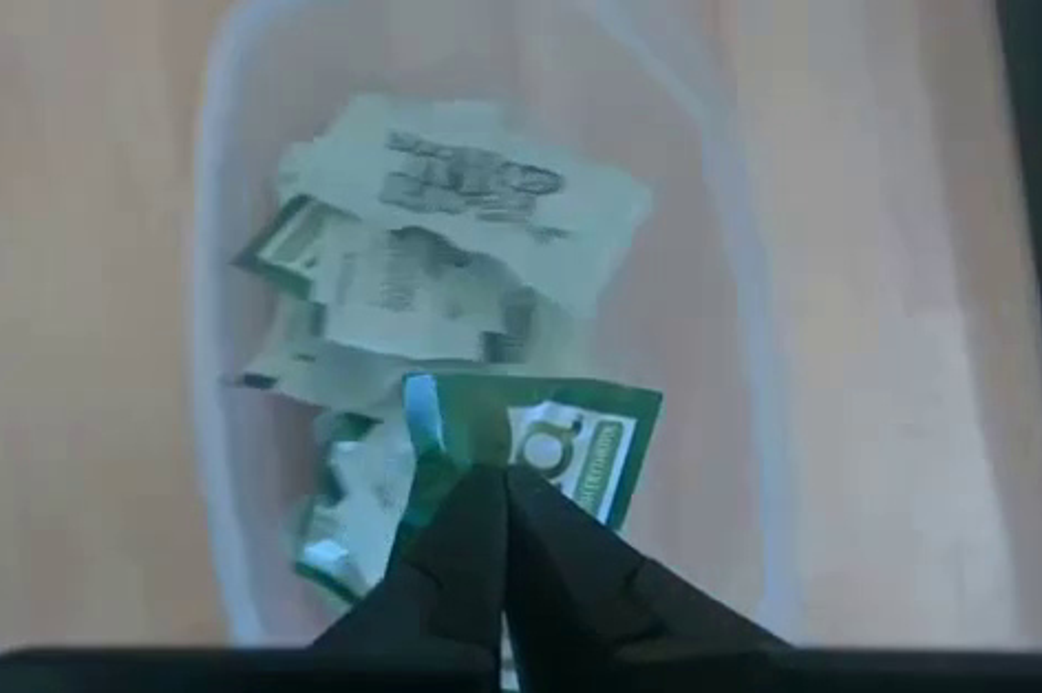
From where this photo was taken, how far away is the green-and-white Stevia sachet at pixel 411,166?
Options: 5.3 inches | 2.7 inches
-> 5.3 inches
